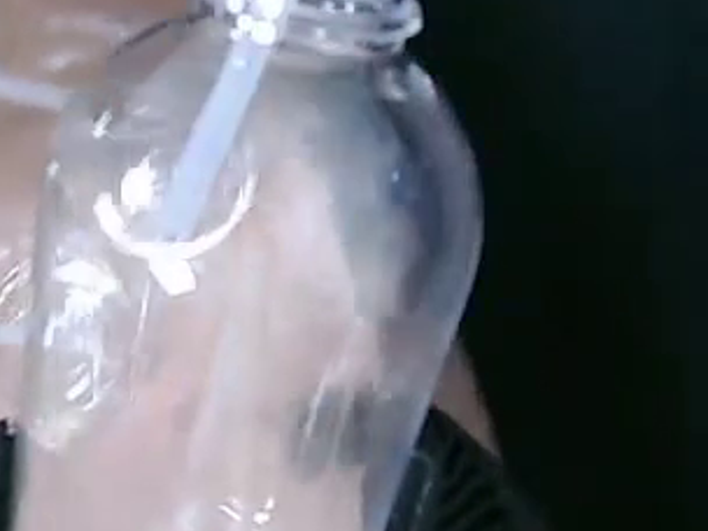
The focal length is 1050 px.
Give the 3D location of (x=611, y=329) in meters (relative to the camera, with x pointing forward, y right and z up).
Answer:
(0.180, 0.041, -0.011)

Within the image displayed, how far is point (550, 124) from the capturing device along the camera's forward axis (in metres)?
0.182

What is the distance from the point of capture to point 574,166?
0.181 m

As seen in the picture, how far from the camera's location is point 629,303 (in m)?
0.179

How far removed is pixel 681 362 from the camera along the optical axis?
17.7 centimetres

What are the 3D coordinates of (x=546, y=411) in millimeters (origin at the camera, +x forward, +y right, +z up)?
(182, 31, -24)

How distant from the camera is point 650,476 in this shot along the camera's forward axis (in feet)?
0.585

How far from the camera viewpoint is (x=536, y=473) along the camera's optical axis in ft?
0.596

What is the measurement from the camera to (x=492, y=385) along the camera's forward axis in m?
0.185

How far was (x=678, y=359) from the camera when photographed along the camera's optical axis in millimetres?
177

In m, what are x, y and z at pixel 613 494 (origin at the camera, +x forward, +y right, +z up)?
(0.179, 0.042, -0.037)

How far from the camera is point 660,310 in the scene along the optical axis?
0.583 feet
